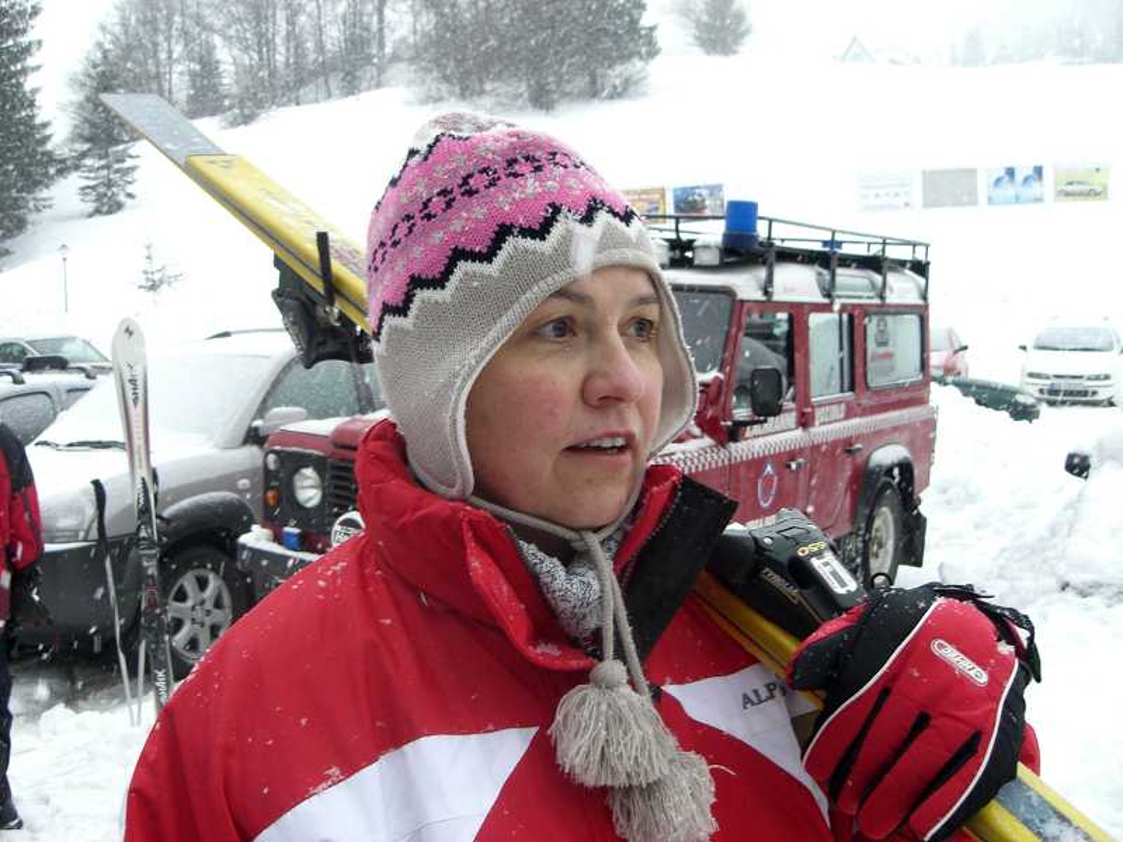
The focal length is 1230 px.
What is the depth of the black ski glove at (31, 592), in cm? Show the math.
Opposite edges: (32, 563), (38, 627)
Real span ≈ 21.0 cm
Apparent span = sqrt((38 - 32)^2 + (627 - 563)^2) = 64 px
Depth = focal length * real span / apparent span = 1230 * 21.0 / 64 = 403.6 cm
